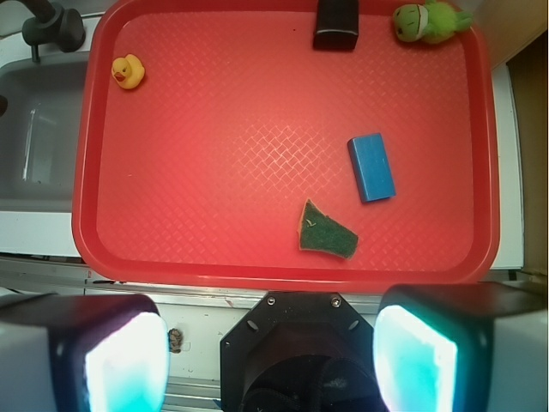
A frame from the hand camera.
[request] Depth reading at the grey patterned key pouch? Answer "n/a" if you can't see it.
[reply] n/a
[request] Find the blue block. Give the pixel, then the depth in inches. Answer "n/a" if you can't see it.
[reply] 371,166, 10.3 in
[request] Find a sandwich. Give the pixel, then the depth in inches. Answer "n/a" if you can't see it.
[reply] n/a
